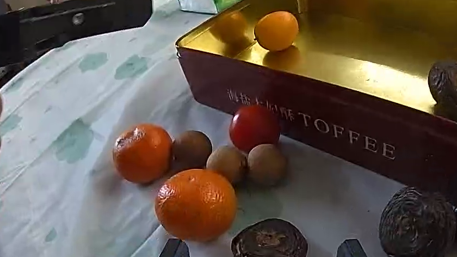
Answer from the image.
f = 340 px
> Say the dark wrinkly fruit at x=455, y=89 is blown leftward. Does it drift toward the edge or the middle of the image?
the middle
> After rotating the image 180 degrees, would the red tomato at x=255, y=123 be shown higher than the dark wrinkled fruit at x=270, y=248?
no
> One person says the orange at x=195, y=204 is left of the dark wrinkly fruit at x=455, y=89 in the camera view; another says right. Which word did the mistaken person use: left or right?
right
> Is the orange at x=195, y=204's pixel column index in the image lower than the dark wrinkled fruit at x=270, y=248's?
yes
